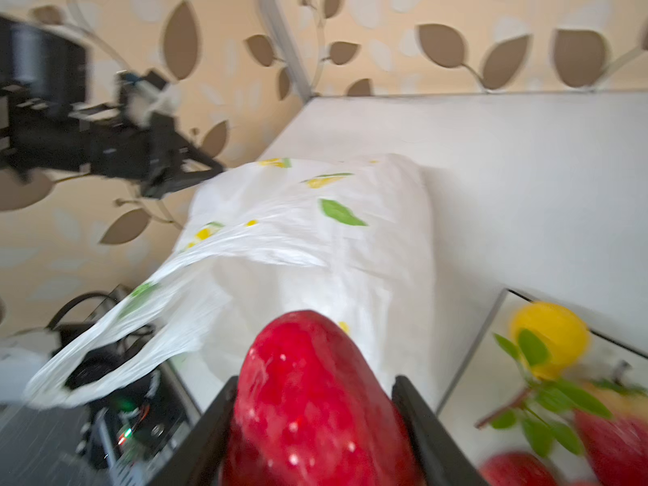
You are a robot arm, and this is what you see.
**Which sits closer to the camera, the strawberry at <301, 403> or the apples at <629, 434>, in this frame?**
the strawberry

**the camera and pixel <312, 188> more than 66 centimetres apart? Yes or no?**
no

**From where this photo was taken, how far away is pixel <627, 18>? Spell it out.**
thirty-nine centimetres

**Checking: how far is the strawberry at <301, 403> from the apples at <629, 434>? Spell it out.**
twenty-eight centimetres

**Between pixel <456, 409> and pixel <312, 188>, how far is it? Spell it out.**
twenty-six centimetres

